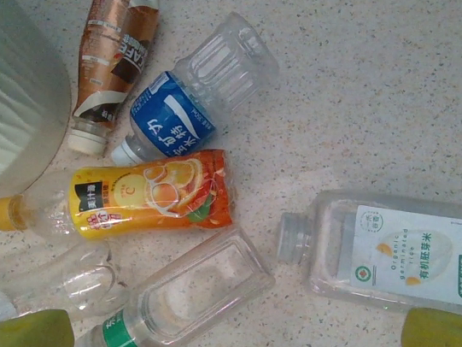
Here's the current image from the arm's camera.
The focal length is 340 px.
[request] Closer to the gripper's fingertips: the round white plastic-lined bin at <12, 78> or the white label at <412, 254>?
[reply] The white label
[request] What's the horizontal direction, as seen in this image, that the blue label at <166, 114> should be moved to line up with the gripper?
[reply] Right
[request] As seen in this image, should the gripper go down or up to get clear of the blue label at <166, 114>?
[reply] Down
